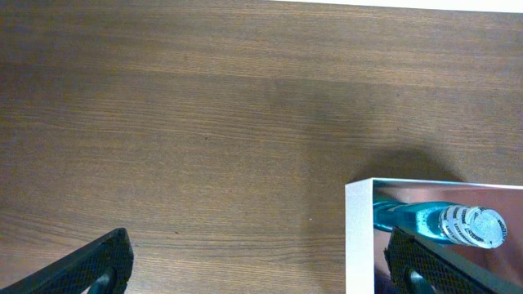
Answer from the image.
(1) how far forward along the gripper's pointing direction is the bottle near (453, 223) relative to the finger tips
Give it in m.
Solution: 0.103 m
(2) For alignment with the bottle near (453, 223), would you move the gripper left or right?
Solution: right
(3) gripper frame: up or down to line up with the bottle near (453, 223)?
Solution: down
